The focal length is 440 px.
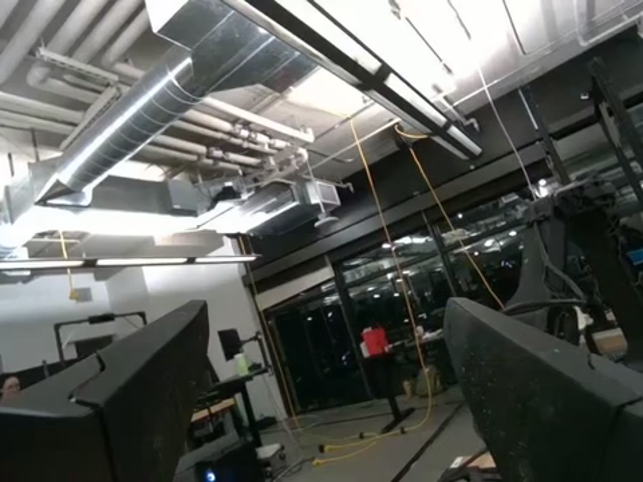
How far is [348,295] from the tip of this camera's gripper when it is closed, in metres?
5.176

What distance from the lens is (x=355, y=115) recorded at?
4.281 metres

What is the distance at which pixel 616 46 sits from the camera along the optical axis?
3680 mm

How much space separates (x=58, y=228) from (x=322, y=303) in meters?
3.044

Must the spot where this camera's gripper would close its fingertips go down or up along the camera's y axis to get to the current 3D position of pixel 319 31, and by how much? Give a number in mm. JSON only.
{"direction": "up", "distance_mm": 983}

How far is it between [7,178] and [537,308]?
4.035 meters

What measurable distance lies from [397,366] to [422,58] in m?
3.154

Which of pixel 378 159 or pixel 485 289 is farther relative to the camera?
pixel 378 159

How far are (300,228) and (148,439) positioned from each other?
555.1 cm

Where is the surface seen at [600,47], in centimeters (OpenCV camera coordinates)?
(232.1, -161.3, 374.2)

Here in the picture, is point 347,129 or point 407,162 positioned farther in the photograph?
point 407,162

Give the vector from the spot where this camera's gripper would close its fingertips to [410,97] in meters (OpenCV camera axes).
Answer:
(0.539, -0.904, 2.593)

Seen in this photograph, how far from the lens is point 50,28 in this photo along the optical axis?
7.507 ft

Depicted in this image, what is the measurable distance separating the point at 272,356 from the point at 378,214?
2.264 m

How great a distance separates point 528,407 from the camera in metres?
0.078

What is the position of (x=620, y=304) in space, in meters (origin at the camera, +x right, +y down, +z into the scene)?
(0.405, 0.086, 0.608)

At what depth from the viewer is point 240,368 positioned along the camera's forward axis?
14.359ft

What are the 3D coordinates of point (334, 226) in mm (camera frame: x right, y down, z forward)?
(149, -174, 5407)

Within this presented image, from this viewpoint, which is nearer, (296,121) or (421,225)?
(296,121)

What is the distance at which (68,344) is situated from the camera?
4288 millimetres

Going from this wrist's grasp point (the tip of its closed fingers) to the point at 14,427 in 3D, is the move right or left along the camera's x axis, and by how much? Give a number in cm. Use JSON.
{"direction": "left", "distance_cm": 3.3}

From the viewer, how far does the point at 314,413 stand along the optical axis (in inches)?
210.85

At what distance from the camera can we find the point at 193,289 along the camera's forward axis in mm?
5334

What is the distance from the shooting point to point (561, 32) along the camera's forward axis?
3.610 meters

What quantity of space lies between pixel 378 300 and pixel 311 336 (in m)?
0.997

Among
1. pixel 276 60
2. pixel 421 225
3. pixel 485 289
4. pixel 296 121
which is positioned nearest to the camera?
pixel 276 60

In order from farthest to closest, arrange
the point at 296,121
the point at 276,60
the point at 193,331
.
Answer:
the point at 296,121
the point at 276,60
the point at 193,331
